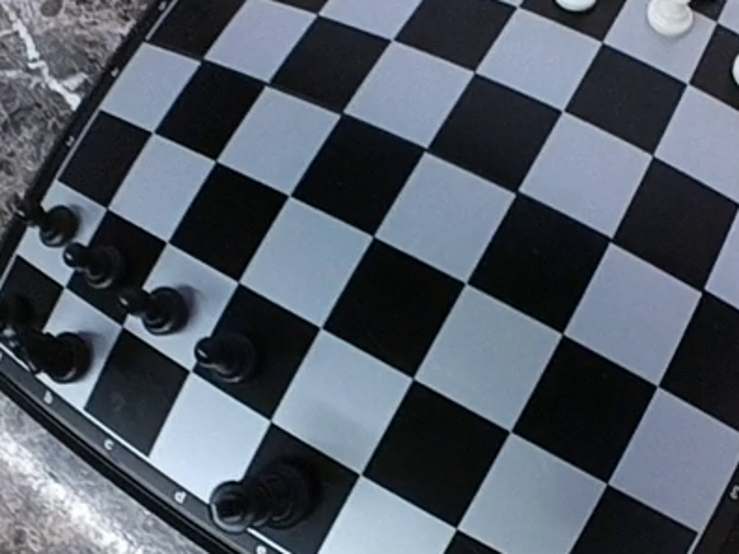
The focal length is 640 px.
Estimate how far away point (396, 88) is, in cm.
19.4
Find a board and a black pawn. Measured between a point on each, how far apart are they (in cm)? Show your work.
Board: at (534, 267), depth: about 18.4 cm
Black pawn: at (228, 355), depth: about 17.4 cm
Gap across the image: about 9.1 cm
Depth gap = 18.4 - 17.4 = 1.0 cm
Distance = sqrt(gap across the image^2 + depth gap^2) = sqrt(9.1^2 + 1.0^2) = 9.2 cm
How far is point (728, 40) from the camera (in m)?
0.187
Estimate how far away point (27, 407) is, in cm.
19.4
